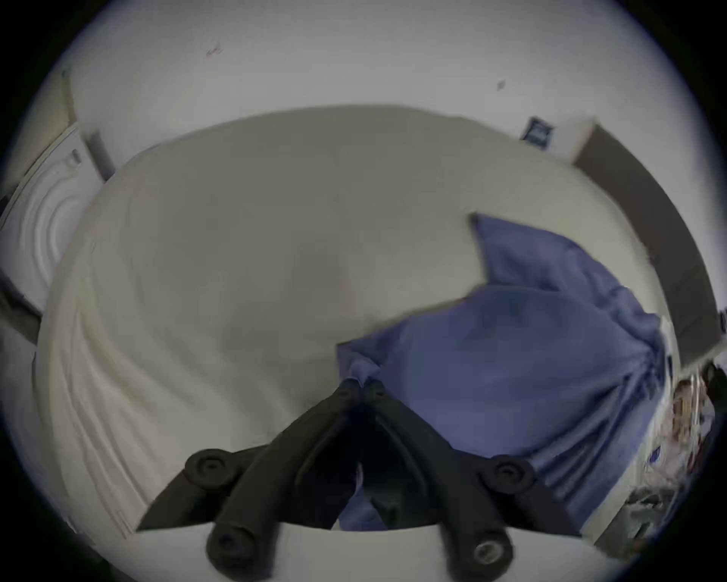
What's the distance to the spot at pixel 303,288 from the camera position? A rough figure will do.
18 cm

Based on this photo, what's the distance between the spot at pixel 303,347 and the spot at pixel 400,114? A rough figure will do.
71 cm

Can you tell me which is farther away, the spot at pixel 418,141 or the spot at pixel 432,276?
The spot at pixel 418,141

